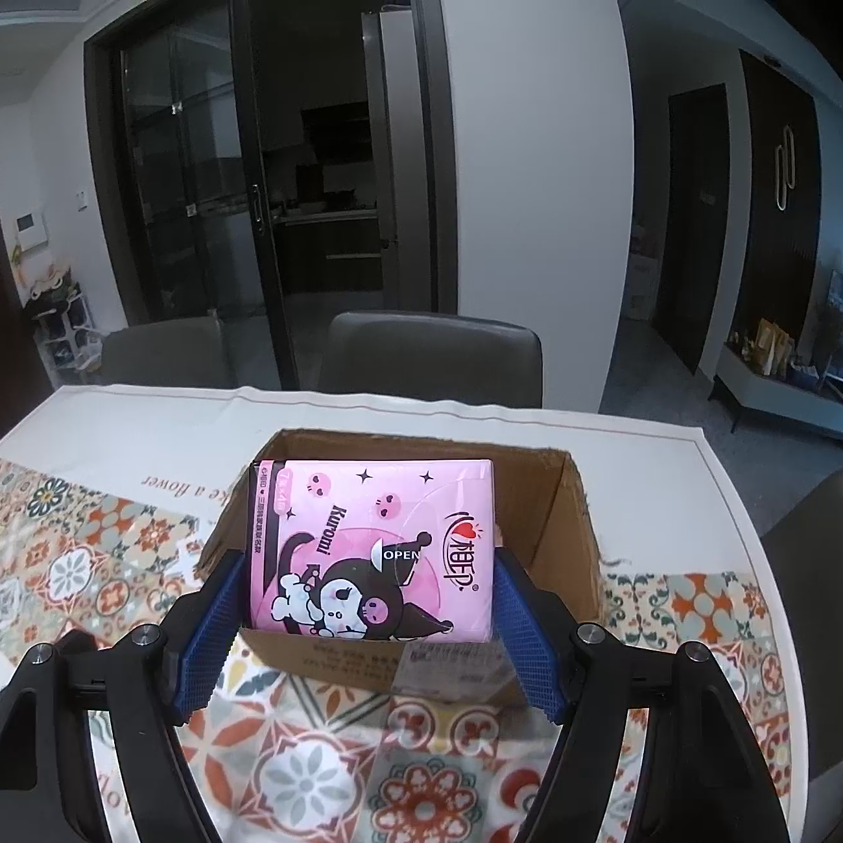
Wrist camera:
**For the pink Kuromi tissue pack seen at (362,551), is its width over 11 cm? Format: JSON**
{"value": false}

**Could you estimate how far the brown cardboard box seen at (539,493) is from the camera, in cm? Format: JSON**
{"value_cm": 29.7}

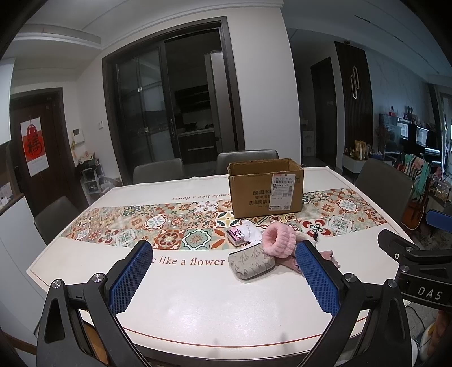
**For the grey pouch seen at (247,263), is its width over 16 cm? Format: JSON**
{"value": false}

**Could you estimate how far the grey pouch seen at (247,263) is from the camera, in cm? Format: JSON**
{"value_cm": 36.6}

